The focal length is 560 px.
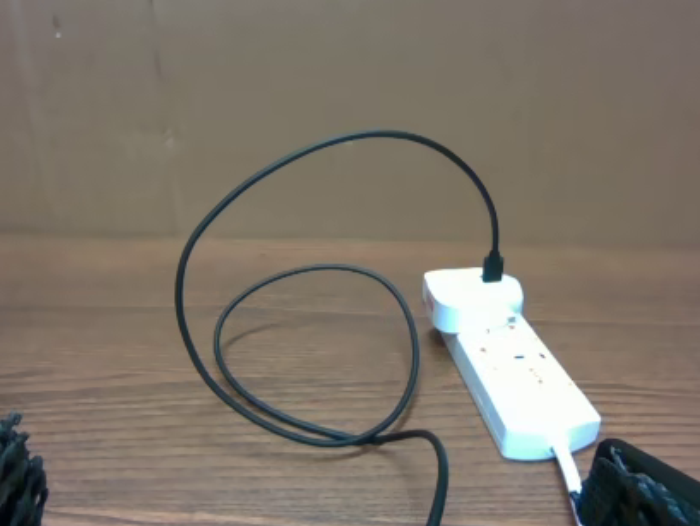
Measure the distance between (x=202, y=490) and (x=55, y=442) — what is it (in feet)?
0.348

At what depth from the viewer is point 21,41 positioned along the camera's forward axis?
0.535 metres

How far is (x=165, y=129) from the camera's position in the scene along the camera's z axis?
0.577 m

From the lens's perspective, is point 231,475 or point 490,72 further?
point 490,72

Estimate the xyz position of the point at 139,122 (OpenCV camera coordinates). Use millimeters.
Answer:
(-222, -148, 573)

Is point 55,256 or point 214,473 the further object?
point 55,256

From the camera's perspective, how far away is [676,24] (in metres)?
0.539

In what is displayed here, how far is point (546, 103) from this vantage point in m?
0.571

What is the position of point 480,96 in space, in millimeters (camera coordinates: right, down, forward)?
(130, -168, 568)

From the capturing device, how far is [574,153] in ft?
1.950

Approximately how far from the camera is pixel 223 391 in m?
0.371

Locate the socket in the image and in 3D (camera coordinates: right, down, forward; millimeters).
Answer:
[516, 381], at (107, 76, 366)

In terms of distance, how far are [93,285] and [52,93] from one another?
0.210 meters

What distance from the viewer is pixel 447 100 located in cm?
56.8

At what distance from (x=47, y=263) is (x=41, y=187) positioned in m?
0.100

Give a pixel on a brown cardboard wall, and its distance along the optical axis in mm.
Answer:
[326,74], 555 mm

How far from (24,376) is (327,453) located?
0.235 metres

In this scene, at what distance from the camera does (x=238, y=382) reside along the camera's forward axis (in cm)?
39.8

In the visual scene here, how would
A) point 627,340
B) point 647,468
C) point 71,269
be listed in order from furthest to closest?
point 71,269
point 627,340
point 647,468
